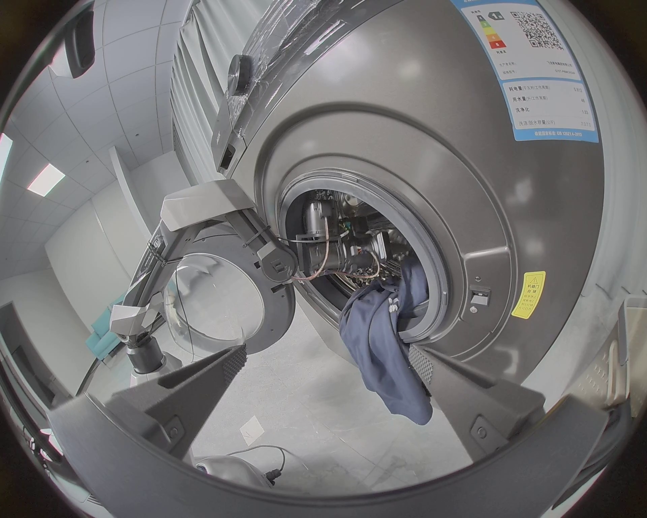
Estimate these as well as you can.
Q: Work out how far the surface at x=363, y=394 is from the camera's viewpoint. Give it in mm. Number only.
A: 480
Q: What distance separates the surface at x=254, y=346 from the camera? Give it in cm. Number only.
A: 50.8
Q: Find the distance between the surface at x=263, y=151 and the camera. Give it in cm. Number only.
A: 23.1
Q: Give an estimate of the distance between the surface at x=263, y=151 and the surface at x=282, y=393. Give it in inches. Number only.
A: 30.9
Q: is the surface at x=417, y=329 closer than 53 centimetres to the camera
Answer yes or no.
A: yes
